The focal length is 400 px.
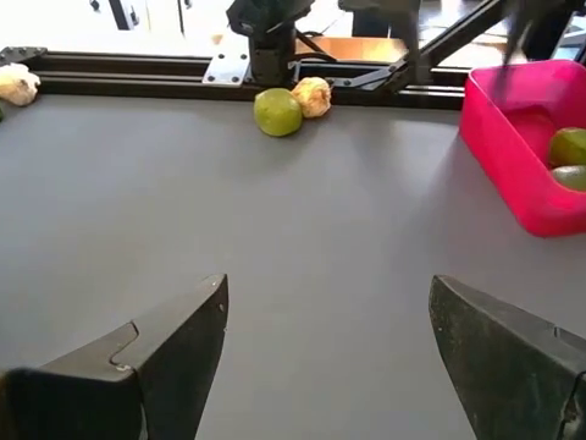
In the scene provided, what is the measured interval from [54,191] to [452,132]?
0.429 metres

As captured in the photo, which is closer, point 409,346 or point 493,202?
point 409,346

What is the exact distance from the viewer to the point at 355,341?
292 mm

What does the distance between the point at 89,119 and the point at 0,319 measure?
0.260 m

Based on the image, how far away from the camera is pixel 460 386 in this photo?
8.8 cm

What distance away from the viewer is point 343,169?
0.411m

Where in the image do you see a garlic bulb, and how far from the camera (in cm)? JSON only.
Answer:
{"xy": [311, 94], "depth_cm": 44.0}

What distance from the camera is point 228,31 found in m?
0.564

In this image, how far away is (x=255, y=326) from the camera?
0.300m

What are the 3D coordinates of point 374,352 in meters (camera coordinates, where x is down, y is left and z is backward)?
(0.097, -0.059, -0.286)

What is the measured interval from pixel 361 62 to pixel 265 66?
13.1 centimetres

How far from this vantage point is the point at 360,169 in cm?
41.0

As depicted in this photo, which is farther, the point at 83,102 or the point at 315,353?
the point at 83,102

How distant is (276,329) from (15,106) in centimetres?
44.5

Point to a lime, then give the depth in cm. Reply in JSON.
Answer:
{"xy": [276, 113], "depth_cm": 42.7}

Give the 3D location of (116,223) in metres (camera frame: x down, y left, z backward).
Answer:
(0.003, 0.164, -0.368)

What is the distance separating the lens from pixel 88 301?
31.6 cm

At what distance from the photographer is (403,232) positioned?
356 millimetres

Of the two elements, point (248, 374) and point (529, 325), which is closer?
point (529, 325)
